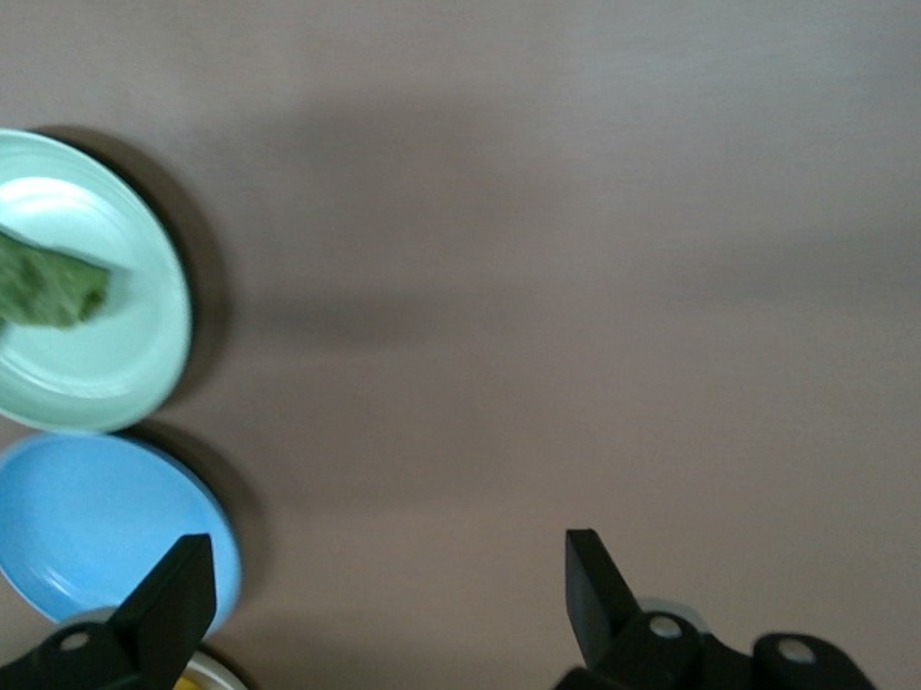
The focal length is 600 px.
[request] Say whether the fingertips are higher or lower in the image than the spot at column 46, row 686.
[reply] higher
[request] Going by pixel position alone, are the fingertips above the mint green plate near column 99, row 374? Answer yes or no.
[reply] no
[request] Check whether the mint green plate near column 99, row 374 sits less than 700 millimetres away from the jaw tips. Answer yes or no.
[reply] yes
